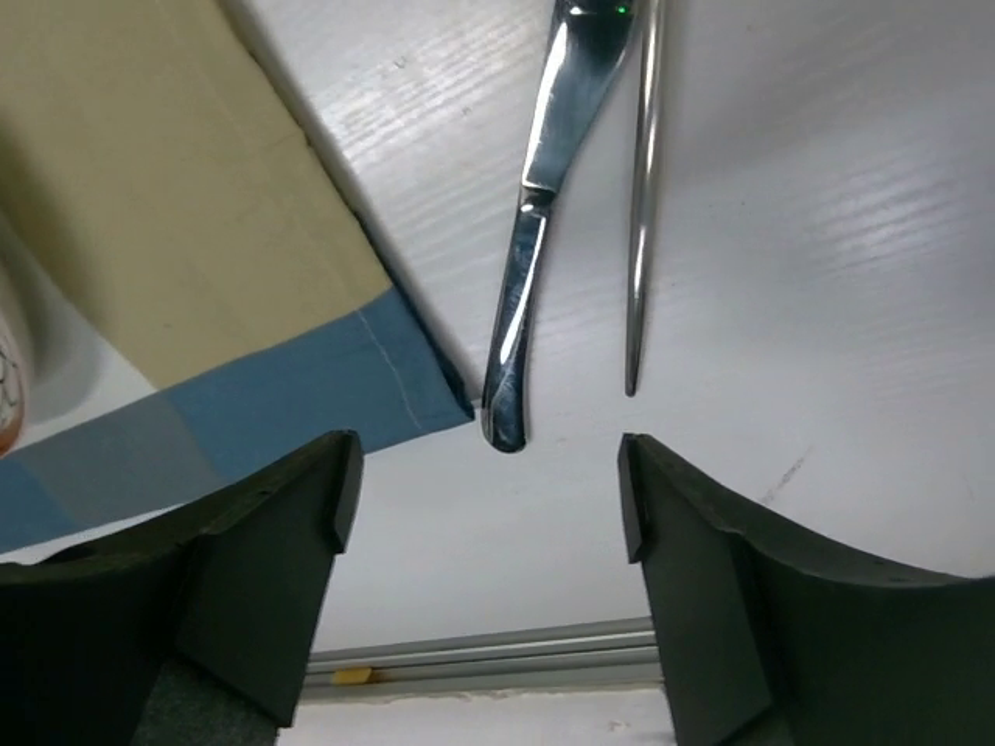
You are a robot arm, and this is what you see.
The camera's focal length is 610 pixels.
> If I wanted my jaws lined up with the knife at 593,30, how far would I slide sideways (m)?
right: 0.027
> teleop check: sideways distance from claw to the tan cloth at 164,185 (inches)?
left: 4.8
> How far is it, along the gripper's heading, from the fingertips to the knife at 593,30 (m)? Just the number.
0.096
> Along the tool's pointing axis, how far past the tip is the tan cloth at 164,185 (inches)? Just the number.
4.4
